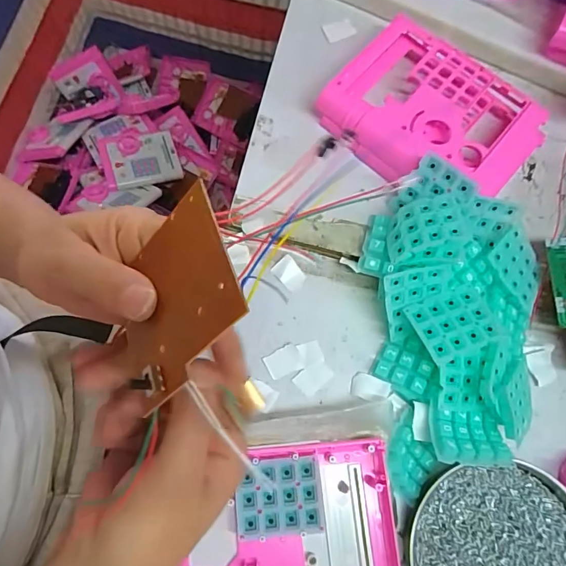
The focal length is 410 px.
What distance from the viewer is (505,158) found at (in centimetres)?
37.9

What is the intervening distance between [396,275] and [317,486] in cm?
16.5

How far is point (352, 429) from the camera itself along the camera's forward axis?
295 millimetres

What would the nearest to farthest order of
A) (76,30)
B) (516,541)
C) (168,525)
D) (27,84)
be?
(168,525) < (516,541) < (27,84) < (76,30)

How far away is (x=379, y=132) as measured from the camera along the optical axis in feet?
1.223

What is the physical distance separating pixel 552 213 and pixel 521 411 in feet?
0.622

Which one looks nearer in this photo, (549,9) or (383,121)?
(383,121)

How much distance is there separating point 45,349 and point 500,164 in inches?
17.55

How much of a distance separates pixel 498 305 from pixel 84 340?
0.383m

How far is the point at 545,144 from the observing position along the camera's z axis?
41.9 cm

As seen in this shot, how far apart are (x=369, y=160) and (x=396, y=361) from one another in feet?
0.590

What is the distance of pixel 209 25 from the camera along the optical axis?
1.069 metres

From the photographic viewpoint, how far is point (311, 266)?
36.5cm

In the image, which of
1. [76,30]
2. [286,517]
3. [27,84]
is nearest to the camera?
[286,517]

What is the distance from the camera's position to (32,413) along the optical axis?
32.3cm

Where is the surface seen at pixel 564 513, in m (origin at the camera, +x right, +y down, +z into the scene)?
(0.212, 0.176, 0.312)

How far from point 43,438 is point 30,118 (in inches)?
35.36

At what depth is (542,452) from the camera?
340 mm

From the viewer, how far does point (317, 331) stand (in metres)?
0.349

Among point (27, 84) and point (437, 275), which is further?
point (27, 84)

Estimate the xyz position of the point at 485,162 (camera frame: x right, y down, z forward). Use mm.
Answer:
(167, -98, 366)

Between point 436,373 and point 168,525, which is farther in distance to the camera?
point 436,373

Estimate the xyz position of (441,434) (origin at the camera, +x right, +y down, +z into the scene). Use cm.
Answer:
(11.8, 11.5, 30.8)
